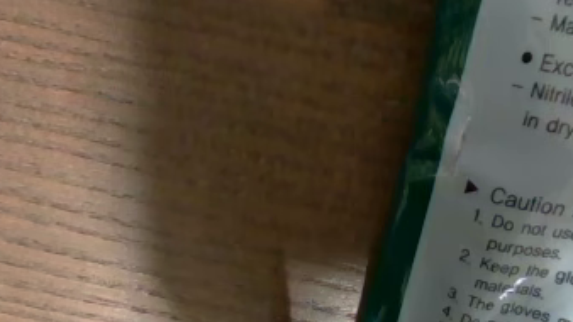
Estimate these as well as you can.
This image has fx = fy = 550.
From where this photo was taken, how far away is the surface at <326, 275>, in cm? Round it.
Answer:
9 cm
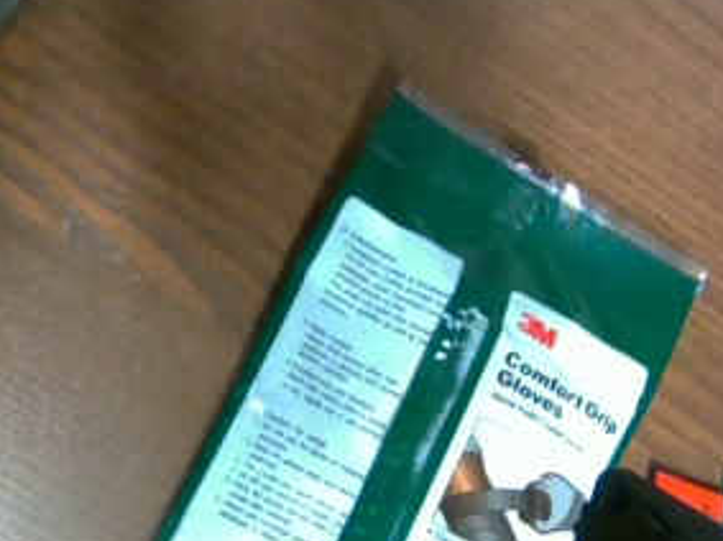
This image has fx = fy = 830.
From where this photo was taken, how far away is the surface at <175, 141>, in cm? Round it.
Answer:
29 cm
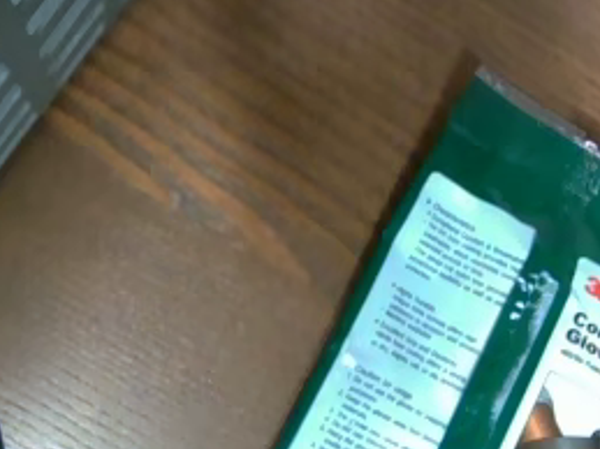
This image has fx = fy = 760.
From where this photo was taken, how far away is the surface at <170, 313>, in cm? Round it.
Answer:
29 cm
